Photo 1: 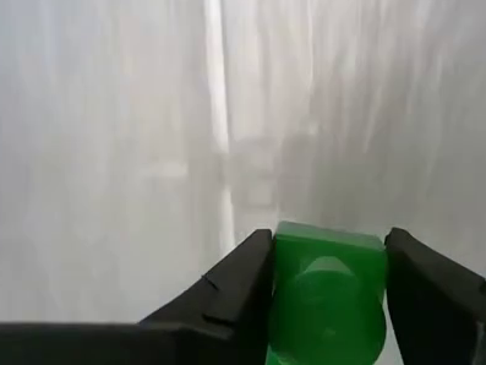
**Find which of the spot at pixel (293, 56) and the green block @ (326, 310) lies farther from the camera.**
the spot at pixel (293, 56)

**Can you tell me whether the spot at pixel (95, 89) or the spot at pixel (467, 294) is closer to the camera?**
the spot at pixel (467, 294)

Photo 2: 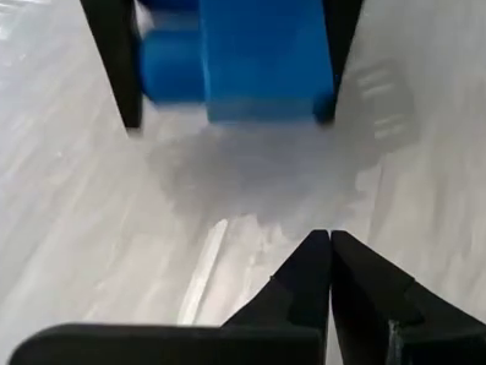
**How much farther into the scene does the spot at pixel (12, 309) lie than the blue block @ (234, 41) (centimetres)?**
3.7 centimeters

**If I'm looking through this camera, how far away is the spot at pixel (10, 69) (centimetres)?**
21.0 centimeters

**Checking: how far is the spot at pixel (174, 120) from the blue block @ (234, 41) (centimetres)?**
7.4 centimeters

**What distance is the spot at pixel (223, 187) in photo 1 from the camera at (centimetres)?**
16.4 centimeters

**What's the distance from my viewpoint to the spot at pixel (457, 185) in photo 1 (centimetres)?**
14.4 centimeters

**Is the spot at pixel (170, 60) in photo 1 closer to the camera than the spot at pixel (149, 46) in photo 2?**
no

